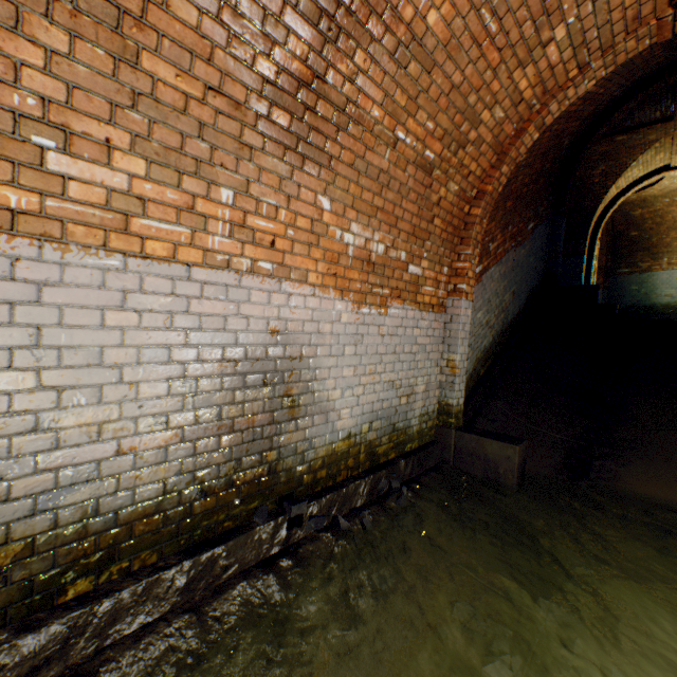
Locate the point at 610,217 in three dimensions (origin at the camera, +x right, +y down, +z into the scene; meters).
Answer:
(10.95, -4.87, 13.61)

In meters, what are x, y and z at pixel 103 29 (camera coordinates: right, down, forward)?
(-1.00, -1.31, 1.44)

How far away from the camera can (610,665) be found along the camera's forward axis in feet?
7.06

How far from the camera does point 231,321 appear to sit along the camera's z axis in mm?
2088

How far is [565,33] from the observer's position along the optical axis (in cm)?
285

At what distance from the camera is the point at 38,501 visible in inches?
58.6

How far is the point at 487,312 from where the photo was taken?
523cm

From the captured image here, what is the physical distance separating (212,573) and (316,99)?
3014 mm

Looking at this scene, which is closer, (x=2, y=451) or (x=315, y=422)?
(x=2, y=451)

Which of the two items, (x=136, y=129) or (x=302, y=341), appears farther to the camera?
(x=302, y=341)

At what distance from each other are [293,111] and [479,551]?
146 inches

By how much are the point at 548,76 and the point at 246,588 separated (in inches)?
191

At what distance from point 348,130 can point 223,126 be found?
97cm

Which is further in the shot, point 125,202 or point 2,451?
point 125,202

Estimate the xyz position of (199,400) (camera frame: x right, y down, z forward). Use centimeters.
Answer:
(-82, 36, 199)

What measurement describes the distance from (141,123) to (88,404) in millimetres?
1358

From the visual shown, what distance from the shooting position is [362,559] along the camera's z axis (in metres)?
2.49

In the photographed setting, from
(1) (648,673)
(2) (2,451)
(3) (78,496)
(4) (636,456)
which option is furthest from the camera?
(4) (636,456)

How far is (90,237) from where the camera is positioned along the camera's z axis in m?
1.54

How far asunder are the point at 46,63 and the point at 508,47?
319cm

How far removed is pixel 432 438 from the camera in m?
4.18

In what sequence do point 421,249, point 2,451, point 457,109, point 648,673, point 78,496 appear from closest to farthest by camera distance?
1. point 2,451
2. point 78,496
3. point 648,673
4. point 457,109
5. point 421,249

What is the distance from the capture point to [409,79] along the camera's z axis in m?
2.55
